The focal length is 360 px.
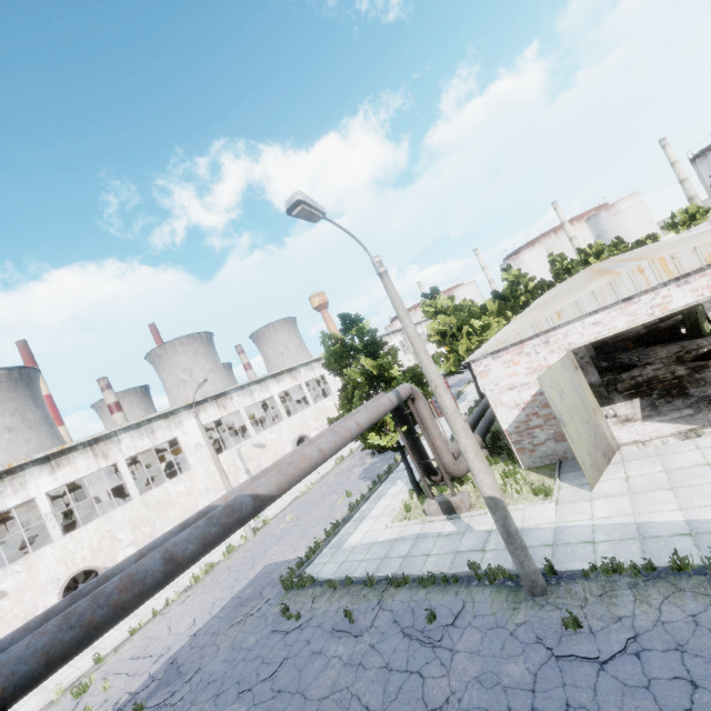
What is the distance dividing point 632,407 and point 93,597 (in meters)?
18.7

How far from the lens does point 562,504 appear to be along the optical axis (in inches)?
443

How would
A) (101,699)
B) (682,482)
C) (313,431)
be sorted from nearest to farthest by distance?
1. (682,482)
2. (101,699)
3. (313,431)

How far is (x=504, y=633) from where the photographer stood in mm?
7844

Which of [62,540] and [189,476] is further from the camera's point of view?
[189,476]

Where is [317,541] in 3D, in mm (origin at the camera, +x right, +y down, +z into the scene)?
(-1738, 8440, 16125)

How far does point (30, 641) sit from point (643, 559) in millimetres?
10785

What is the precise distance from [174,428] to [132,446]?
9.74 feet

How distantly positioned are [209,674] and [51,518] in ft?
46.8

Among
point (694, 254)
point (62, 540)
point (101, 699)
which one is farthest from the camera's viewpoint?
point (62, 540)

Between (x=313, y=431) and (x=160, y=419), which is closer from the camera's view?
(x=160, y=419)

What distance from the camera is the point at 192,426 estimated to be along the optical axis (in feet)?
88.2

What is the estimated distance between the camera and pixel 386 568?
1240 centimetres

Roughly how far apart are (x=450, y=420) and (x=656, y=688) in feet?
17.6

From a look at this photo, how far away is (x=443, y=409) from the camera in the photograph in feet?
28.3

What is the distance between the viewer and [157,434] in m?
24.8

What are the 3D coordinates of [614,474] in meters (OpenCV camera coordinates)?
(8.39, 3.86, 11.50)

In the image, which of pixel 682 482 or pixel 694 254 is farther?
pixel 694 254

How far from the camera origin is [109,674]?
14156 millimetres

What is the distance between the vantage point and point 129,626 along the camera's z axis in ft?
59.0

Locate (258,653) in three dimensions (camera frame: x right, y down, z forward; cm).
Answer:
(-304, 933, 1112)

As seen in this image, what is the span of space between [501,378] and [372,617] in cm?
951

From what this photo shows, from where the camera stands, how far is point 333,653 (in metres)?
9.63
